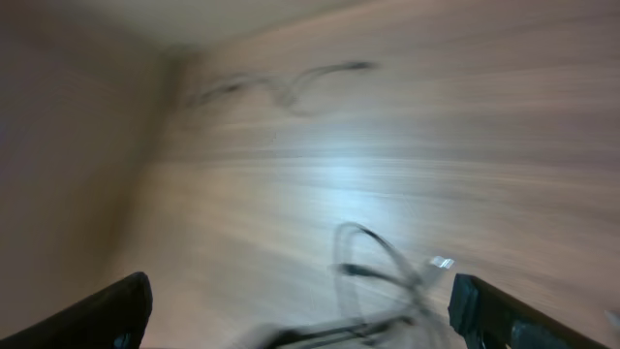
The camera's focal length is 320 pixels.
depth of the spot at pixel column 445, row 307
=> 11.6 inches.
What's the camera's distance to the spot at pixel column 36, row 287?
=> 25.9 inches.
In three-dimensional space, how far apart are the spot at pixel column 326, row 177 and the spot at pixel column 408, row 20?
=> 9.1 inches.
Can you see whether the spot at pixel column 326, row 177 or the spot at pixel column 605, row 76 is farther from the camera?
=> The spot at pixel column 326, row 177.
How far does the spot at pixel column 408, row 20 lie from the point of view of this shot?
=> 16.1 inches.
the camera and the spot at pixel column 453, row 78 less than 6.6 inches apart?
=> No.
